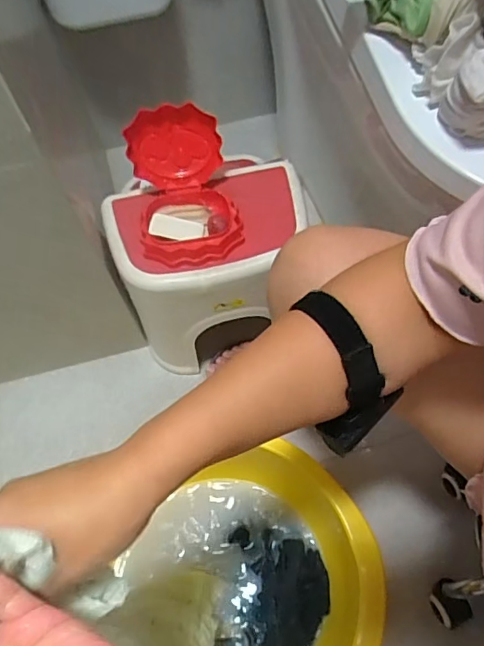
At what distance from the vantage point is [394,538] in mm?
702

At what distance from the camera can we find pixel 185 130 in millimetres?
710

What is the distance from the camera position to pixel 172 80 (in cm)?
103.0

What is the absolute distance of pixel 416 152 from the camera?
0.49m

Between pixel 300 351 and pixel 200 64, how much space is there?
0.85 m

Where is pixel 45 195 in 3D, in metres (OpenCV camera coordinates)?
(-0.209, -0.132, 0.589)

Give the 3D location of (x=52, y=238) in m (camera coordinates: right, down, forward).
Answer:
(-0.224, -0.096, 0.645)

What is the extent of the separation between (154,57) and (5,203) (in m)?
0.51

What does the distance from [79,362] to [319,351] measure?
0.65m

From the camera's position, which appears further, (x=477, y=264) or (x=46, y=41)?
(x=46, y=41)

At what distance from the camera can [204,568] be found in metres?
0.67

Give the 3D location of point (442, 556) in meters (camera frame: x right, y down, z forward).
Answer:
(0.304, 0.354, 0.695)

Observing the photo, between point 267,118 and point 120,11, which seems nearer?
point 120,11

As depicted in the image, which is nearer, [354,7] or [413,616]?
[354,7]

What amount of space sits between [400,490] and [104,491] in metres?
0.58

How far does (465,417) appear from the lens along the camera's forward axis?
16.83 inches

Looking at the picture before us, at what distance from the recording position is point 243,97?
1.11 meters

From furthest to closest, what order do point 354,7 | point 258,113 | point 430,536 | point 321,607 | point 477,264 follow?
1. point 258,113
2. point 430,536
3. point 321,607
4. point 354,7
5. point 477,264

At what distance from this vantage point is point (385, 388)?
0.33 metres

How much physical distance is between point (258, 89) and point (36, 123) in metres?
0.43

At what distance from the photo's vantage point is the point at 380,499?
725 millimetres

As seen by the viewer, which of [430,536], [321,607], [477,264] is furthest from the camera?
[430,536]

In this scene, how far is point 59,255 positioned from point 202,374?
29.6cm
